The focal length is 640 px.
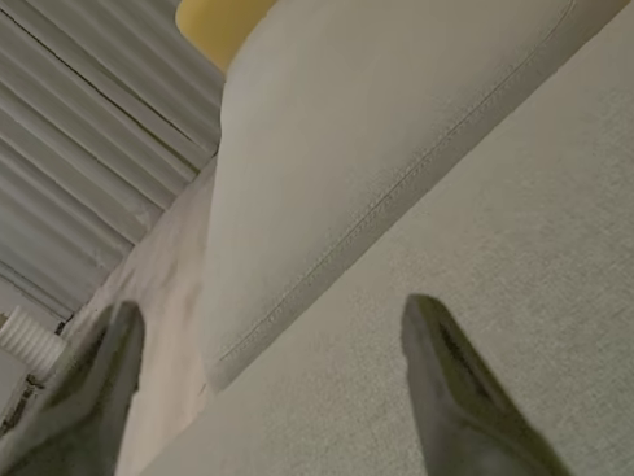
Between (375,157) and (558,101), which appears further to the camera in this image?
(375,157)

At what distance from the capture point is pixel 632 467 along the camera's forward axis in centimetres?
20.0

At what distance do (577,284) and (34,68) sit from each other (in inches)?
148.17

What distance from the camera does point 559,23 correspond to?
0.591 meters

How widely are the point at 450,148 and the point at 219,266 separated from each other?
0.335 m

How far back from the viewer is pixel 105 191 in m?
3.782

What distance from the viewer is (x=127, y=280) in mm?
3297

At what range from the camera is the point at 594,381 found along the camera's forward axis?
23.0 cm

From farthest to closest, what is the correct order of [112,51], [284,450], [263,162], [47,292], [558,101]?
1. [47,292]
2. [112,51]
3. [263,162]
4. [558,101]
5. [284,450]

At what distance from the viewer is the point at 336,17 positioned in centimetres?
127.0

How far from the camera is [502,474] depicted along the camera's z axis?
0.075 m

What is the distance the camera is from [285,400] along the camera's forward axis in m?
0.390

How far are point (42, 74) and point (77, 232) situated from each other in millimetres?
944

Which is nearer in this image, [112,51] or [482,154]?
[482,154]

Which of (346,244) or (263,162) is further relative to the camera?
(263,162)

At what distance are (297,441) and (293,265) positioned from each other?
0.321 metres

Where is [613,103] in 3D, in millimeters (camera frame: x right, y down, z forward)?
(151, -68, 343)

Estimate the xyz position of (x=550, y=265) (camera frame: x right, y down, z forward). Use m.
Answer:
(0.101, 0.012, 0.288)

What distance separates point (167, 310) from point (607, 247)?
2195 millimetres

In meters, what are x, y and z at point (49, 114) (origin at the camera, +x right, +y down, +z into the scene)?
(-1.529, -0.707, 3.594)

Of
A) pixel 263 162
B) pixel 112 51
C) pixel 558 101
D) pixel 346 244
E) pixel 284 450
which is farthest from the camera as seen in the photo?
pixel 112 51

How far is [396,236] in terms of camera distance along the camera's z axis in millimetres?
439

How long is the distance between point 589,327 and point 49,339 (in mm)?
3512
